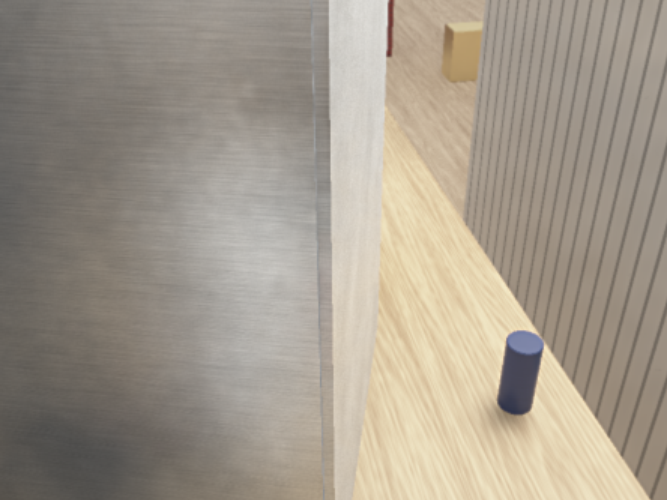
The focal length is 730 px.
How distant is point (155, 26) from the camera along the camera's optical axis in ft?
0.849

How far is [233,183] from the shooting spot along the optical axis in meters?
0.290

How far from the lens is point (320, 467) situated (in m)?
0.377

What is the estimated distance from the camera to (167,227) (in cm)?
30.7

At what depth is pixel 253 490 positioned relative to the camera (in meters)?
0.395

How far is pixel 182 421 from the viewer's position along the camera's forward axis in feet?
1.221

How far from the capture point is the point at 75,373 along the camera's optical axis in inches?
14.32

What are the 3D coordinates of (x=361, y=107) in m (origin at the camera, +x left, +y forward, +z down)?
(-0.015, 0.384, -0.075)

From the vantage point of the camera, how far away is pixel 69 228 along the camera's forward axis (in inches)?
12.38

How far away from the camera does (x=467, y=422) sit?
0.578 meters

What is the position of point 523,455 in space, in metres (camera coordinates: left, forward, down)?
(-0.142, 0.550, 0.154)
